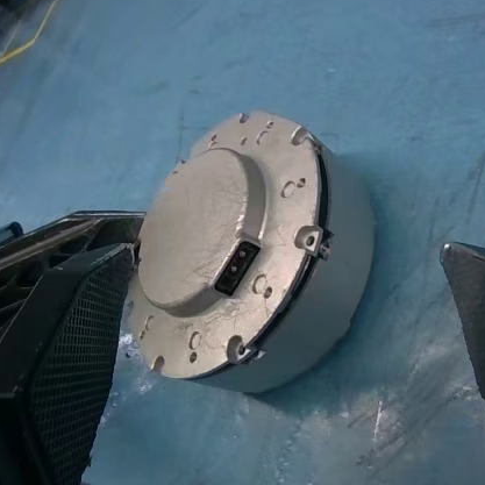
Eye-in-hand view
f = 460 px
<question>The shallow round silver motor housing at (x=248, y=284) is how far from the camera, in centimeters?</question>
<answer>13.4 centimeters</answer>
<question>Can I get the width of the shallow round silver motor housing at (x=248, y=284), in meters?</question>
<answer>0.079 meters</answer>
